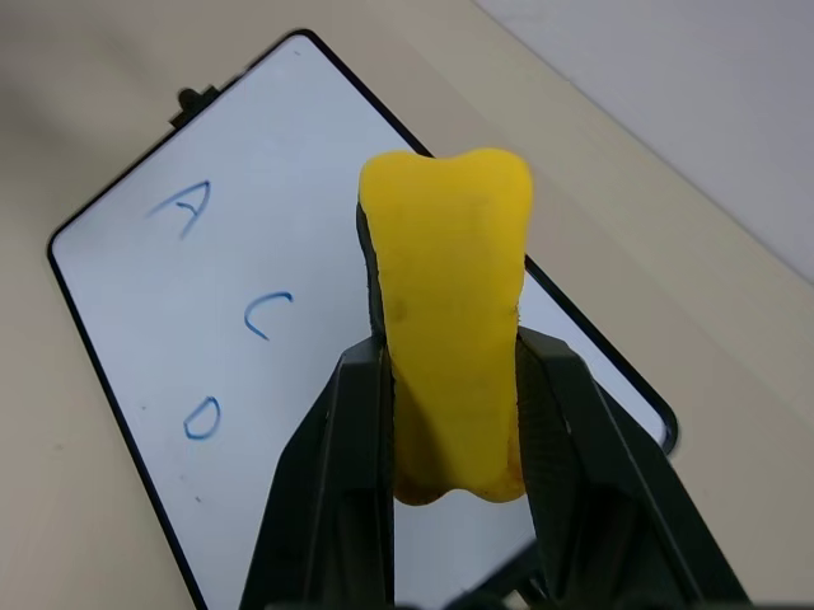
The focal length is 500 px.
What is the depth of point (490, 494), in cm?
9.1
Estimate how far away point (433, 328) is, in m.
0.089
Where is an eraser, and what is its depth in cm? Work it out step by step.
Position in the image: (448, 331)
Edges: (444, 158), (444, 494)
Span in the image = 494 - 158 = 336 px
Real span ≈ 6.1 cm
Depth = focal length * real span / span in the image = 500 * 6.1 / 336 = 9.1 cm
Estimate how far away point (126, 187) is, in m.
0.284
